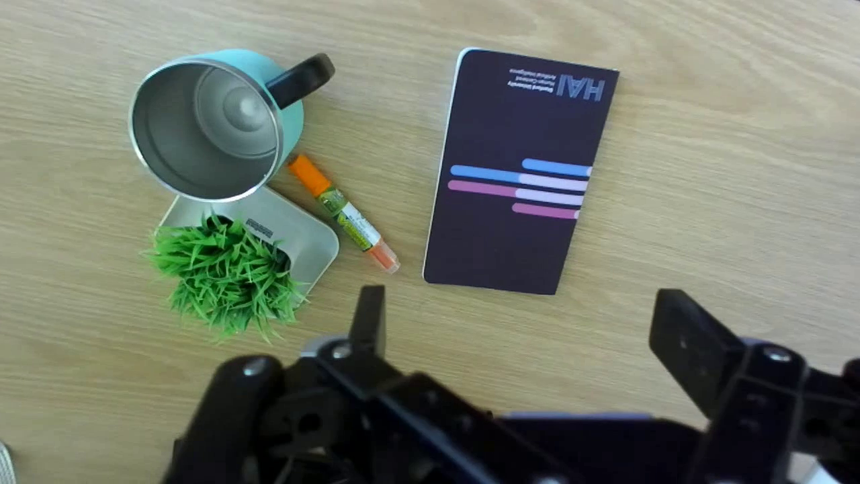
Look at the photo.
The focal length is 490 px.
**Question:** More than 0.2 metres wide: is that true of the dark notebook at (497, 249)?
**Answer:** No

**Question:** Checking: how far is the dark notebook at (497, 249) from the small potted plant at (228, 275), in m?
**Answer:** 0.227 metres

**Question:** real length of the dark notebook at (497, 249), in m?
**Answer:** 0.205 metres

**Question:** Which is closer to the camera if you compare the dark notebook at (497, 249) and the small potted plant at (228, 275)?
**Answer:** The small potted plant

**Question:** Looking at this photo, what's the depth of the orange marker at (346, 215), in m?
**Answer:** 0.417 metres

